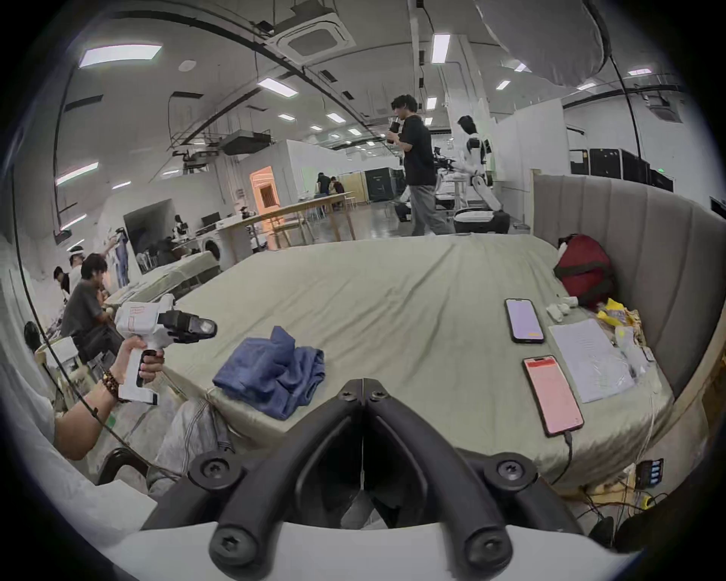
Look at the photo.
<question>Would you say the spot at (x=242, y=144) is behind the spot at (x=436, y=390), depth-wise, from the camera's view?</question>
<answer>yes</answer>
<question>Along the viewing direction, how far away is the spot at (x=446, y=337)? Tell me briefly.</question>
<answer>Close to 436 millimeters.</answer>
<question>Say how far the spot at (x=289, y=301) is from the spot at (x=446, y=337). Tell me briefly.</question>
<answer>Straight line: 521 millimeters.</answer>
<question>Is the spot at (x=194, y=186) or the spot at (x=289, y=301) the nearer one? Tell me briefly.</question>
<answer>Closer: the spot at (x=289, y=301)</answer>
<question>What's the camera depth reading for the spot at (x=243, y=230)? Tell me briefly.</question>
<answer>2825 millimeters from the camera.</answer>
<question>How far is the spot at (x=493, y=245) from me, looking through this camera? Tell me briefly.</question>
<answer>Estimated at 870 millimeters.</answer>
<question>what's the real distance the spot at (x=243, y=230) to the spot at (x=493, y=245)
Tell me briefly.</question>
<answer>~3171 millimeters</answer>
